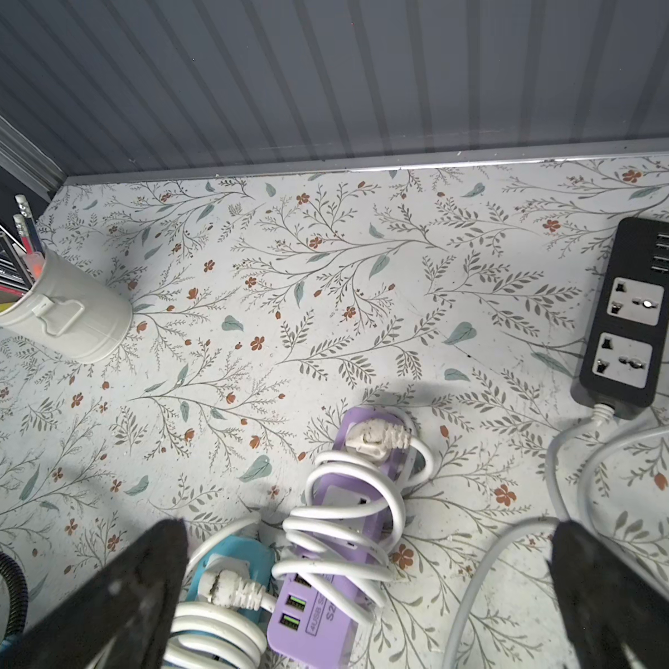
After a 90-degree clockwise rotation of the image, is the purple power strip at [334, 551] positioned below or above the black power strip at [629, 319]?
above

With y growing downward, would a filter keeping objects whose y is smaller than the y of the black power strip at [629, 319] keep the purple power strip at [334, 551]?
no

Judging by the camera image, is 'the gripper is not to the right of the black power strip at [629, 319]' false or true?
true

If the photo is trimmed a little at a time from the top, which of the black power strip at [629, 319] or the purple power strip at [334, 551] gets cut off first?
the black power strip

